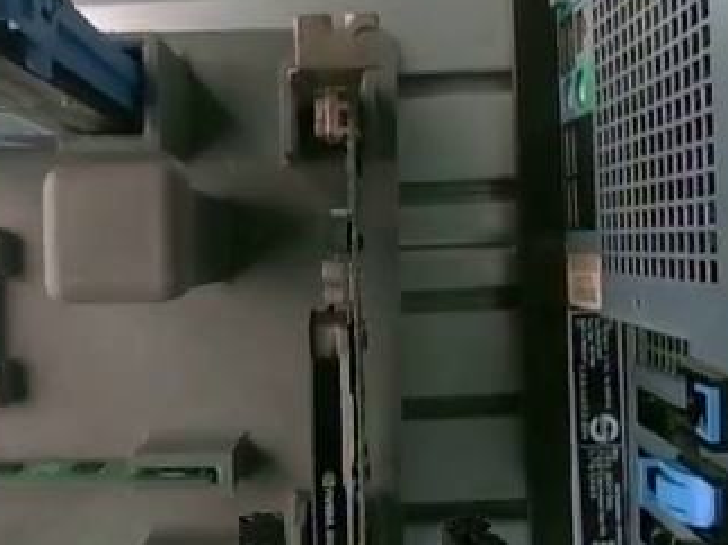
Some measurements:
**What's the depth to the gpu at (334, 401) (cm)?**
24.9 centimeters

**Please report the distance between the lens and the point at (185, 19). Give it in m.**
0.326 meters

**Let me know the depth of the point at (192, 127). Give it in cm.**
32.2 centimeters

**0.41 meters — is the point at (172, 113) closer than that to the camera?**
Yes

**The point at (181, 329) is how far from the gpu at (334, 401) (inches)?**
3.8 inches

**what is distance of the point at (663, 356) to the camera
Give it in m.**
0.223 meters

